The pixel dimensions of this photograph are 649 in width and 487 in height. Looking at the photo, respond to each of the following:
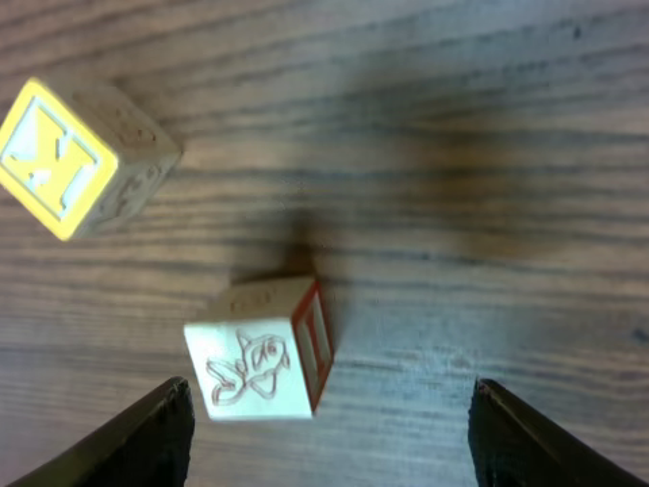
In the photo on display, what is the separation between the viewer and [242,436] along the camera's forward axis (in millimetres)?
161

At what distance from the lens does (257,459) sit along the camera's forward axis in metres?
0.162

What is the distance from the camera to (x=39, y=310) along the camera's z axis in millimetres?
165

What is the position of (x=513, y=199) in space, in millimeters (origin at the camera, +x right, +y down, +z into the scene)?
(51, -12, 117)

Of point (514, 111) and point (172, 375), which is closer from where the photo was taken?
point (514, 111)

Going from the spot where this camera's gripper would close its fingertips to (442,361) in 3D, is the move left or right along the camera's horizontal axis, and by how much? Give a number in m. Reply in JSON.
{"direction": "right", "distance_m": 0.036}

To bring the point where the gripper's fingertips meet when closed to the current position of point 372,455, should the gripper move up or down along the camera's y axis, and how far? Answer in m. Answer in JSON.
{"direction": "down", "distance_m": 0.038}

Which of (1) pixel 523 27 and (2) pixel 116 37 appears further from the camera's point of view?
(2) pixel 116 37

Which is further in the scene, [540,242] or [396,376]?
[396,376]

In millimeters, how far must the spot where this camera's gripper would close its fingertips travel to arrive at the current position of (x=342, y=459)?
72

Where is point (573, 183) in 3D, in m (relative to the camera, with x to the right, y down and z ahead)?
(0.065, -0.016, 0.112)

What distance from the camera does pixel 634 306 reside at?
0.386 ft

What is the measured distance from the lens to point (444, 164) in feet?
0.388

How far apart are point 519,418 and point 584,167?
0.232 feet

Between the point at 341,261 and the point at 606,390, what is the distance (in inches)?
3.38

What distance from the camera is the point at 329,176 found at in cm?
12.6

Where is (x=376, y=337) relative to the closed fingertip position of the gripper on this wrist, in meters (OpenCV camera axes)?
(0.016, -0.005, 0.043)

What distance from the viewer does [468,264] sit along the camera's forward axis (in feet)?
0.408

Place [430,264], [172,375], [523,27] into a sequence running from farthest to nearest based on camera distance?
[172,375], [430,264], [523,27]

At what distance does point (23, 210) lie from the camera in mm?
153

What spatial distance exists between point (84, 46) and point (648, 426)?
0.661ft

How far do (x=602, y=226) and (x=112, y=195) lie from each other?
129 millimetres

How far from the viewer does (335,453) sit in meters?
0.154

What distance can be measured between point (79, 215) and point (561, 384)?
14.2cm

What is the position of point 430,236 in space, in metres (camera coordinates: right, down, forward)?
(0.030, -0.002, 0.125)

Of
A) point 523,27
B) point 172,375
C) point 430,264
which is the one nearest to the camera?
point 523,27
